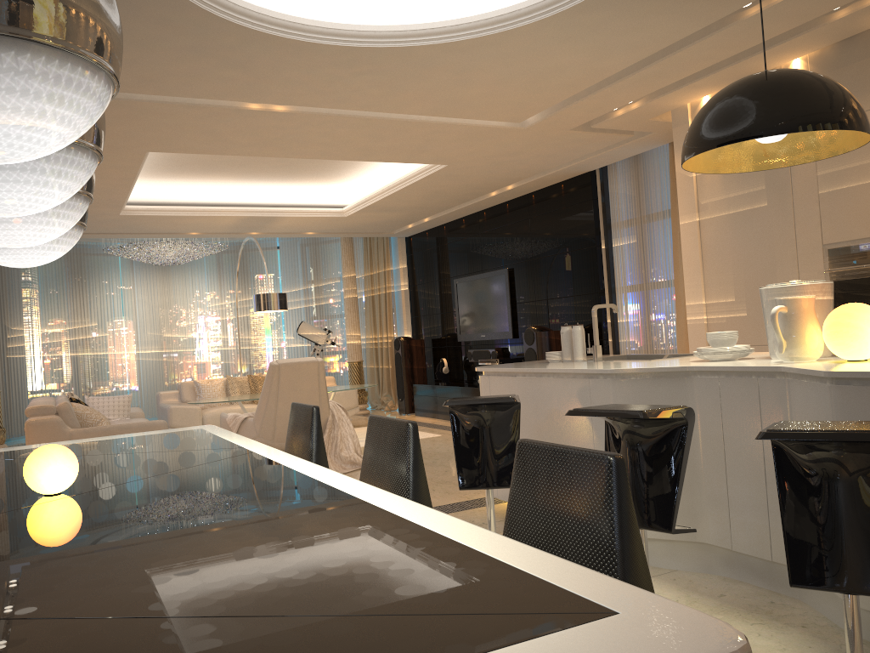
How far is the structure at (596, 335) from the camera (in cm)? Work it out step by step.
Edge pixels: (599, 304), (599, 359)
True size ≈ 30.4 cm
Size in pixels = 359 - 304 = 55 px
Focal length ≈ 750 px
Distance = focal length · true size / size in pixels = 750 · 30.4 / 55 = 414.5 cm
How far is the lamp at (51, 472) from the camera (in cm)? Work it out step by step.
Edge pixels: (22, 468), (79, 468)
True size ≈ 14.2 cm
Size in pixels = 79 - 22 = 57 px
Distance = focal length · true size / size in pixels = 750 · 14.2 / 57 = 186.8 cm
